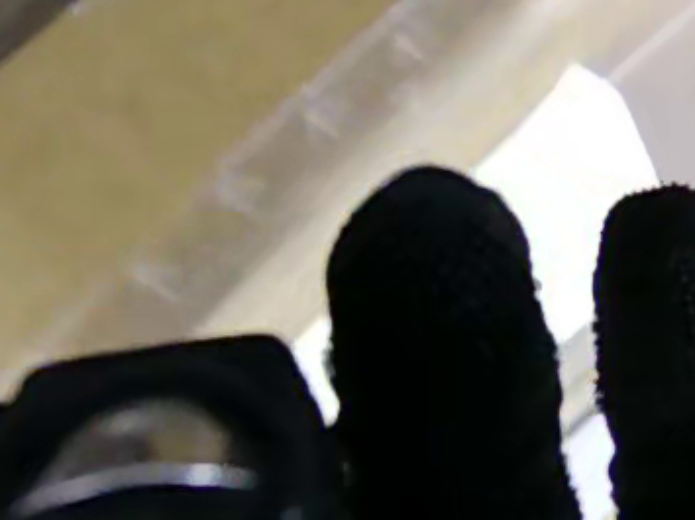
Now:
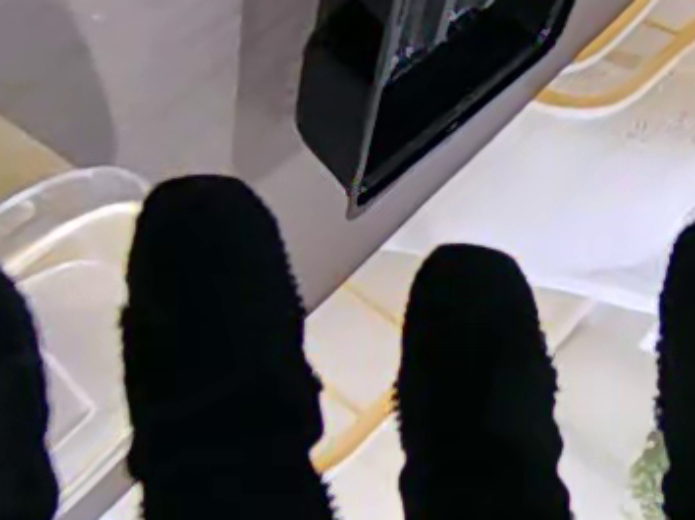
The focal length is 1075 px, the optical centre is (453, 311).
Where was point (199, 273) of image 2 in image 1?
moved
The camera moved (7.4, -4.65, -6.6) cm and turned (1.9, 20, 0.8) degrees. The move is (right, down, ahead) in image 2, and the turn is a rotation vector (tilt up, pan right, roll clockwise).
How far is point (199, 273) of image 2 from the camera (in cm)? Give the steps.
Same point in image 1: it moved, so can't triangulate
Depth ≈ 10.3 cm
